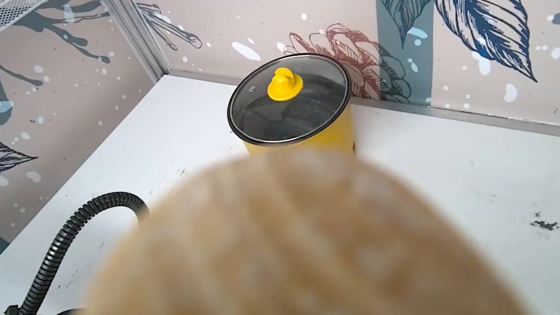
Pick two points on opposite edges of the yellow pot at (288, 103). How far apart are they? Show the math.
Physical span: about 17.1 cm
Edges: (228, 104), (348, 103)
Apparent span = sqrt((348 - 228)^2 + (104 - 103)^2) = 120 px
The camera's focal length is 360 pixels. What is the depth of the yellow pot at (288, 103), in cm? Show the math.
Distance from the camera = focal length * physical span / apparent span = 360 * 17.1 / 120 = 51.3 cm
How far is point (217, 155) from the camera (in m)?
0.644
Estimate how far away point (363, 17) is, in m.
0.567
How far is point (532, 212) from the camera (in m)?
0.451
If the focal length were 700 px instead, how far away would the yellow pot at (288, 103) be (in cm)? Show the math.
Distance from the camera = focal length * physical span / apparent span = 700 * 17.1 / 120 = 99.8 cm
